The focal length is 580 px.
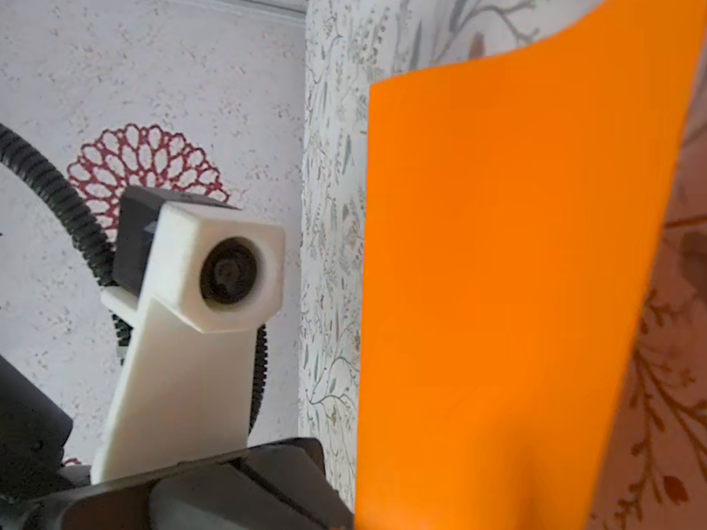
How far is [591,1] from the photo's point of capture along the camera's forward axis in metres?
0.150

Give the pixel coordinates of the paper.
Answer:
(509, 284)

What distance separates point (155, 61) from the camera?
701 millimetres

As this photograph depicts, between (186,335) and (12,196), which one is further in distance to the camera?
(12,196)

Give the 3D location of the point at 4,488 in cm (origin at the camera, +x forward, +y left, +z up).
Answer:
(20.5, 11.7, -7.3)

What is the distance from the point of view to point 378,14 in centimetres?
36.5

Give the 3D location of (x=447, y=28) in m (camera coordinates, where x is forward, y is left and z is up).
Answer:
(0.251, -0.041, 0.091)

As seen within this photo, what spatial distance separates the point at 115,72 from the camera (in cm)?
69.1

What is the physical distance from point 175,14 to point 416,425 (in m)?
0.684

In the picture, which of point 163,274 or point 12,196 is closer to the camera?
point 163,274

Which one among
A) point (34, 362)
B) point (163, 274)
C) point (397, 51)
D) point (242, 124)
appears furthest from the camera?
point (242, 124)

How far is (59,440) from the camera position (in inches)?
8.76

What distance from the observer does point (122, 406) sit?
6.87 inches

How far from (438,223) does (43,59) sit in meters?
0.672

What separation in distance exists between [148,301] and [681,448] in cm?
14.1

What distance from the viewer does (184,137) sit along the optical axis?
27.62 inches

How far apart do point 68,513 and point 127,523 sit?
0.049 feet

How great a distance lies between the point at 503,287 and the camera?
0.364ft
